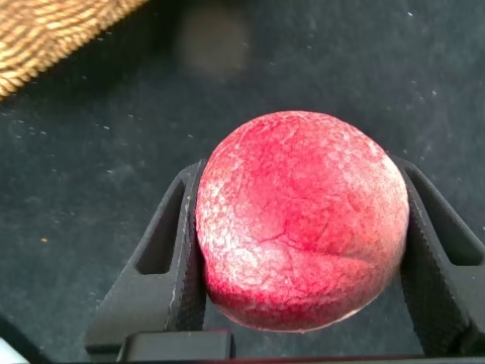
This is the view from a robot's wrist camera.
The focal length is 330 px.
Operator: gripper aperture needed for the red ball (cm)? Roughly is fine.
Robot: Close to 6 cm.
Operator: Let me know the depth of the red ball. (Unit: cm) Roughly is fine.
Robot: I'd say 8 cm.
